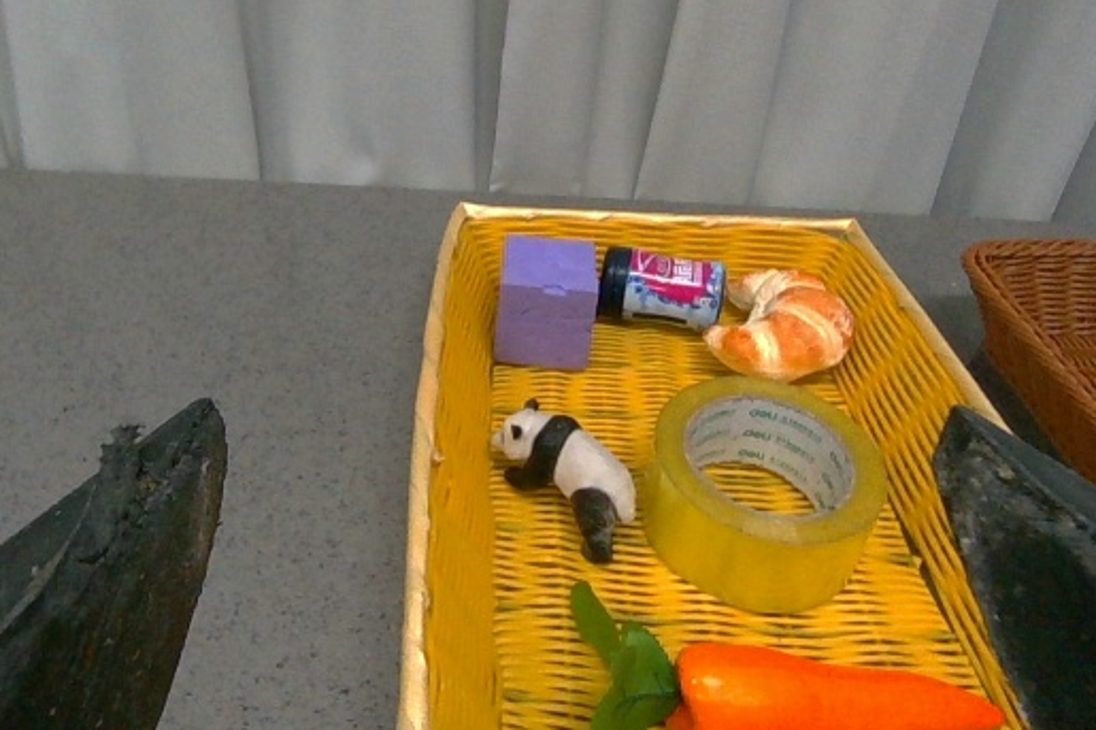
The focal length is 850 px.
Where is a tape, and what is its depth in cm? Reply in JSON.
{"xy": [758, 560], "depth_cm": 37.6}
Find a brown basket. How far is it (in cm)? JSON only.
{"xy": [1080, 311], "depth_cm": 58.7}
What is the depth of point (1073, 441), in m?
0.46
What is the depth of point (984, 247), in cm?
57.3
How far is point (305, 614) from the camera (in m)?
0.39
